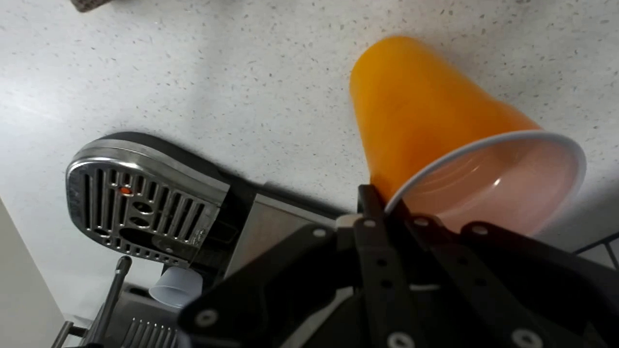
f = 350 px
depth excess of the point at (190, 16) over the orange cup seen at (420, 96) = 8.2 cm
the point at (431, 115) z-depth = 14.0 cm
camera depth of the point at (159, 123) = 31.4 cm
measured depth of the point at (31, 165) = 37.4 cm
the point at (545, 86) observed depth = 23.9 cm
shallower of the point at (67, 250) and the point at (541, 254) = the point at (541, 254)
